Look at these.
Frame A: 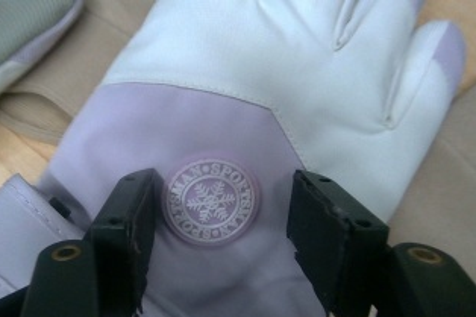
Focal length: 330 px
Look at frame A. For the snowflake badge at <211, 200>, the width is 1.0 inches.
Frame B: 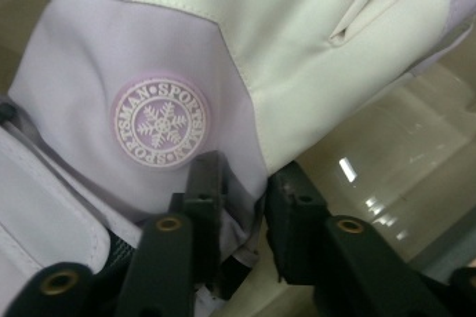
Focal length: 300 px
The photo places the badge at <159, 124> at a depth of 3.4 inches.
